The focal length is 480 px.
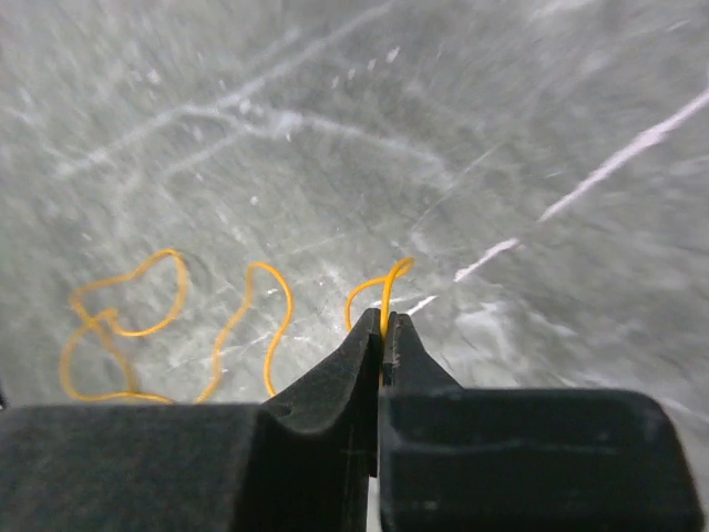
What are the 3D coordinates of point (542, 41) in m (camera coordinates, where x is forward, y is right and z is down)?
(0.188, 0.077, -0.092)

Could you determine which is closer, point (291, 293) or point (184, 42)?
point (291, 293)

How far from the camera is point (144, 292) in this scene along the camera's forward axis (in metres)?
0.281

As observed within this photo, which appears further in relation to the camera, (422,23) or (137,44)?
(137,44)

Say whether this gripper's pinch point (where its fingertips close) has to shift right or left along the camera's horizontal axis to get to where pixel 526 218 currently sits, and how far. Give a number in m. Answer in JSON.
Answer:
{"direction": "right", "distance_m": 0.060}

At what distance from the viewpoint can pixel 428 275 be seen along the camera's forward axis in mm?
208

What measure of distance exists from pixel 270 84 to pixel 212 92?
0.037 meters

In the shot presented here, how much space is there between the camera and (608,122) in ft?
0.580

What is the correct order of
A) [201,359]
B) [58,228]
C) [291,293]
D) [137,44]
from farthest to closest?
[58,228], [137,44], [201,359], [291,293]

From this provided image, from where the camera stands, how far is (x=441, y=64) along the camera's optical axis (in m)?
0.207

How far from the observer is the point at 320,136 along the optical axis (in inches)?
9.19

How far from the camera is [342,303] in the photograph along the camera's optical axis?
0.226 meters

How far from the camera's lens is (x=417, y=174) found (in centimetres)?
21.1

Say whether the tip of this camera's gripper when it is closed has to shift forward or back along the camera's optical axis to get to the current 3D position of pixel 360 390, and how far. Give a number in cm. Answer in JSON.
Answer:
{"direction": "back", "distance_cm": 6.2}

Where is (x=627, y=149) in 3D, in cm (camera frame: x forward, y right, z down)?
(17.4, 10.5, -4.5)

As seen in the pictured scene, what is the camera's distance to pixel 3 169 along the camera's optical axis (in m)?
0.338

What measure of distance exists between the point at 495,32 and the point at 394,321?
0.140 metres

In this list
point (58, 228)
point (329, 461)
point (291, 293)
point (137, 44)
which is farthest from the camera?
point (58, 228)

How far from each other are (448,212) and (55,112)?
0.858 feet

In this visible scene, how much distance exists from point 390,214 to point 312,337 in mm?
69

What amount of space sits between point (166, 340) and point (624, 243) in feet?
0.764

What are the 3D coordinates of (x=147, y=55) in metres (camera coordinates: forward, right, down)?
(0.284, -0.116, -0.119)

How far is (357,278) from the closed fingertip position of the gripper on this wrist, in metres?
0.076

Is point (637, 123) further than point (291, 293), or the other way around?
point (291, 293)

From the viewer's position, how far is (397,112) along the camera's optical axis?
0.216 m

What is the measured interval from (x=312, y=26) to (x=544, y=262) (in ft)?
0.520

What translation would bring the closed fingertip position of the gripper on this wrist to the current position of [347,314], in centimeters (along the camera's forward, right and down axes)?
(7.6, -1.4, 0.4)
